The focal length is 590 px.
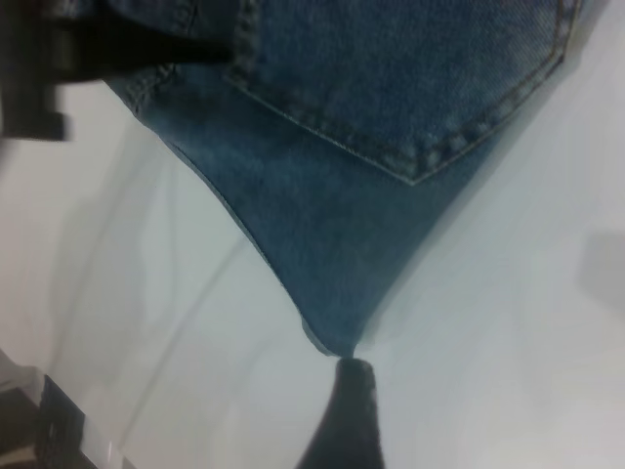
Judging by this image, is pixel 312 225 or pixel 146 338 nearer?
pixel 312 225

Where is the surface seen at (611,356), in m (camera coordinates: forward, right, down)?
(0.226, 0.115, 0.044)

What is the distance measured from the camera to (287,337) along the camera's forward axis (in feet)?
1.099

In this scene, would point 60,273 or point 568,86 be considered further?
point 60,273

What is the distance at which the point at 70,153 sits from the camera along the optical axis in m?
0.453

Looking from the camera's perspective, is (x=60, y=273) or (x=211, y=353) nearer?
(x=211, y=353)

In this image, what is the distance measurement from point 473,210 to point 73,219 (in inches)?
13.01

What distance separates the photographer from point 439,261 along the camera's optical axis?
26.5cm

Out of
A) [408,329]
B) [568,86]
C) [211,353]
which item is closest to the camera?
[568,86]

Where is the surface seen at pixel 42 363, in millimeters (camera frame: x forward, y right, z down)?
(541, -239, 112)

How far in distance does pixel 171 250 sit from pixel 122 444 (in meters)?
0.182

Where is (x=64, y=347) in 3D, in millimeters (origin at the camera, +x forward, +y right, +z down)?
(509, -206, 92)

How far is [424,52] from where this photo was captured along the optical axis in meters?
0.253

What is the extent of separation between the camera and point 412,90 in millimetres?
259

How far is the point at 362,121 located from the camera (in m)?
0.278

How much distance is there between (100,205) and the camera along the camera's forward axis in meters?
0.438

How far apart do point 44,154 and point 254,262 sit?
0.788 ft

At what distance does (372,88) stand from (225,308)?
166mm

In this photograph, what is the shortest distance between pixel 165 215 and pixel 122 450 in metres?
0.207

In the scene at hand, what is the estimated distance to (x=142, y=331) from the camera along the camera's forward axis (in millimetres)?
428

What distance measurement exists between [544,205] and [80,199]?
0.345 meters

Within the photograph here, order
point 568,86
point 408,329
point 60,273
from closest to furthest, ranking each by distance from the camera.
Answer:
point 568,86 < point 408,329 < point 60,273

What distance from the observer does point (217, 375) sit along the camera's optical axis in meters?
0.381
